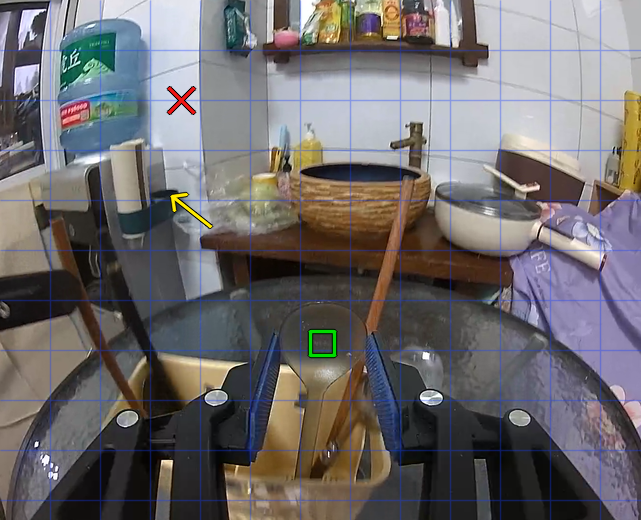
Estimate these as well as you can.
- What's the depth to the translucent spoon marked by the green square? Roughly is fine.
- 0.12 meters
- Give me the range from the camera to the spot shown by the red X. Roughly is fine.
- 0.69 meters
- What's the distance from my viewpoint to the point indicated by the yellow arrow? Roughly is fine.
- 0.74 meters
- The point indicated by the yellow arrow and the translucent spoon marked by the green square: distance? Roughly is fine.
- 0.77 meters
